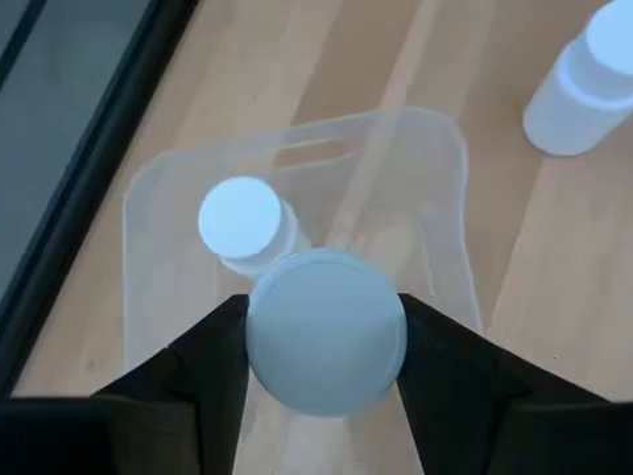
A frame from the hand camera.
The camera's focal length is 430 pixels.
How much distance separates the camera from the surface at (83, 327)? (in centimetres)
Answer: around 24.9 centimeters
Distance of the surface at (354, 69) from the lens? (in centimetres)
Answer: around 26.6 centimeters
what's the real distance the surface at (83, 327) to the surface at (354, 69)
(in centimetres)
Answer: around 22.9 centimeters
What's the depth to the surface at (365, 213)? (in centimetres)
Answer: around 24.4 centimeters
Based on this photo, what's the distance between the surface at (354, 31) and the surface at (99, 292)? (in centimetres)
Answer: around 22.8 centimeters
